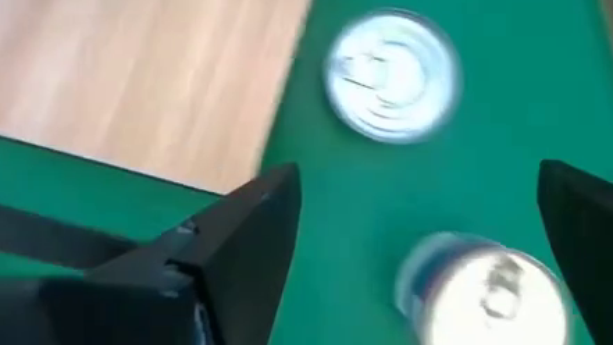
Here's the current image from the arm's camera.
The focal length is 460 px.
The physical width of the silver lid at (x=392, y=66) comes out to 8.7 centimeters.
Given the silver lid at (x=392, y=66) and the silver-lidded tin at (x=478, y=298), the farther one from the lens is the silver lid.
